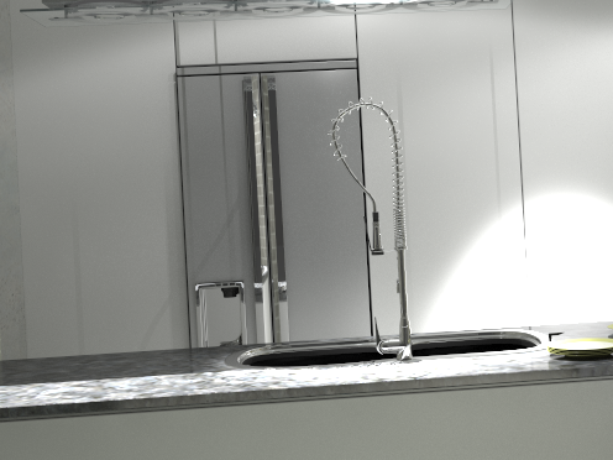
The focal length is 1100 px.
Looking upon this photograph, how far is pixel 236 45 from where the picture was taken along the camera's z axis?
4633 millimetres

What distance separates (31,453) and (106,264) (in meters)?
1.94

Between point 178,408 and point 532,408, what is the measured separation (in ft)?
2.89

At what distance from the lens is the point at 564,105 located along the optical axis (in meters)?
4.61

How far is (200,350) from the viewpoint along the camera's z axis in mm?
3585

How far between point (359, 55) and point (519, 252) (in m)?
1.09

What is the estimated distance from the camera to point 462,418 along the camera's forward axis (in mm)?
2750

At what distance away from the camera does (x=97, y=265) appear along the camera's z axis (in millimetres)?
4673

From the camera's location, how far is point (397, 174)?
10.1ft

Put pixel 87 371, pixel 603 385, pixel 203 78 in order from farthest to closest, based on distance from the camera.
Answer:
pixel 203 78, pixel 87 371, pixel 603 385

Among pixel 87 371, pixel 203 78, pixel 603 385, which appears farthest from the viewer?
pixel 203 78

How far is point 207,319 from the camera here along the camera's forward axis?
4.74m

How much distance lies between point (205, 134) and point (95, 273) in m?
0.74

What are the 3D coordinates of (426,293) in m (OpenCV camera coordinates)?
(0.51, 0.27, 4.64)

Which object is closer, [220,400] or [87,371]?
[220,400]

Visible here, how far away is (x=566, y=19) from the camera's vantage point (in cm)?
460

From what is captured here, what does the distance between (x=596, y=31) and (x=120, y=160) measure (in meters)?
2.09

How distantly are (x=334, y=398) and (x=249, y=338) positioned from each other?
1.90m

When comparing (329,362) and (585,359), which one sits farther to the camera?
(329,362)

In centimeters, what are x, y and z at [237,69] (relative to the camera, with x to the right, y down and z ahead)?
(-28, -67, 460)

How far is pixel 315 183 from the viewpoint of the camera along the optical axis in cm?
460

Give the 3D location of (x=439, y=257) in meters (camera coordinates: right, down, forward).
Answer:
(0.56, 0.12, 4.64)
